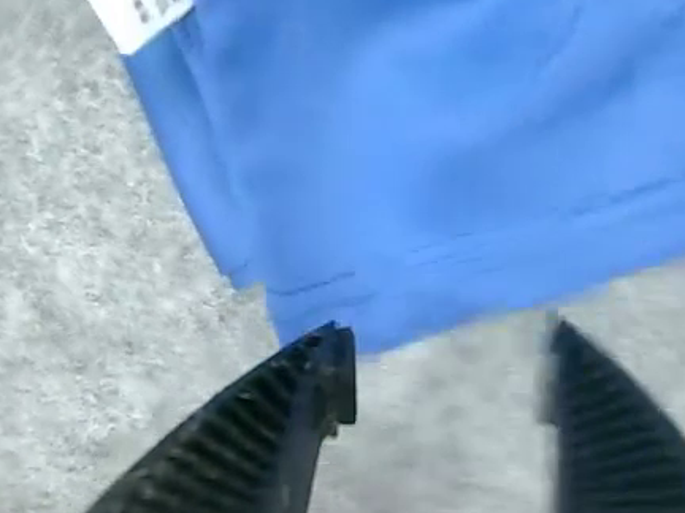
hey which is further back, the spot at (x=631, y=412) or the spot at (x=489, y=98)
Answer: the spot at (x=489, y=98)
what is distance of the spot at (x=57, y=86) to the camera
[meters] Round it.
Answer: 0.16 m
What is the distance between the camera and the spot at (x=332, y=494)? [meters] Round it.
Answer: 0.22 m
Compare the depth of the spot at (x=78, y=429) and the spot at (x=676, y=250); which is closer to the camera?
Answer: the spot at (x=676, y=250)
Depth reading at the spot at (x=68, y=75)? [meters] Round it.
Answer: 0.16 m
